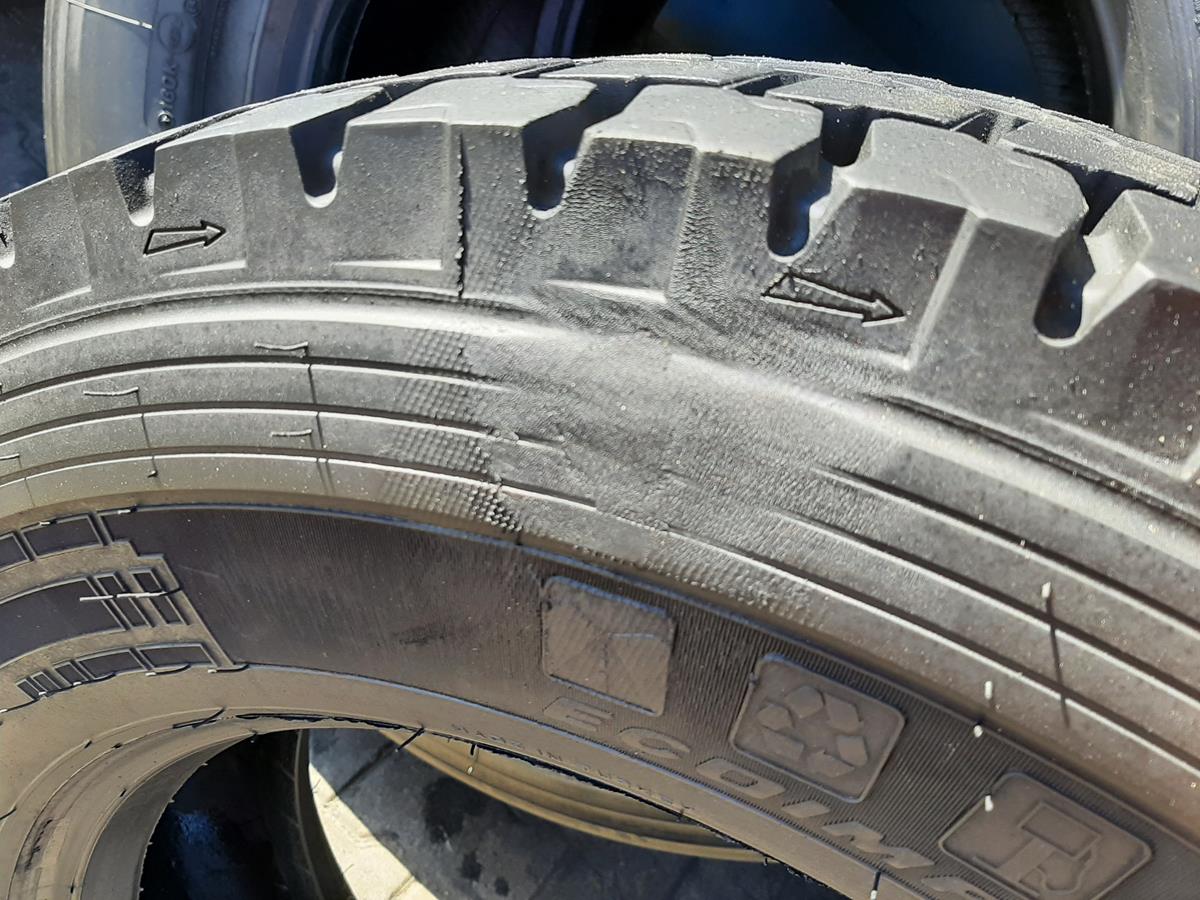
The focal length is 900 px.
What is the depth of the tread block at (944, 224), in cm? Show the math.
Edge pixels: (810, 208), (1044, 291)
Physical size ≈ 5.3 cm
Size in the image = √((1044 - 810)² + (291 - 208)²) = 248 px
Depth = focal length · physical size / size in the image = 900 · 5.3 / 248 = 19.2 cm
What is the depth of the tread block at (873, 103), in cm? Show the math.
Edge pixels: (783, 85), (980, 110)
Physical size ≈ 5.2 cm
Size in the image = √((980 - 783)² + (110 - 85)²) = 199 px
Depth = focal length · physical size / size in the image = 900 · 5.2 / 199 = 23.5 cm
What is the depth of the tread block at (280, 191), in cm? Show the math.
Edge pixels: (151, 257), (383, 89)
Physical size ≈ 7.9 cm
Size in the image = √((383 - 151)² + (257 - 89)²) = 286 px
Depth = focal length · physical size / size in the image = 900 · 7.9 / 286 = 24.9 cm
